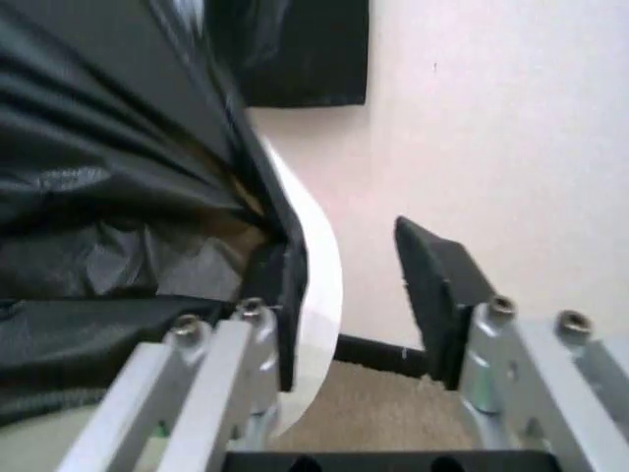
depth at pixel (384,116)	43.5 cm
pixel (604,258) depth value	41.9 cm
pixel (461,63) camera depth	38.1 cm
farther object (pixel (398,439) | pixel (570,154))	pixel (398,439)
pixel (420,113) distance from lens	41.9 cm
measured depth of pixel (449,182)	44.3 cm
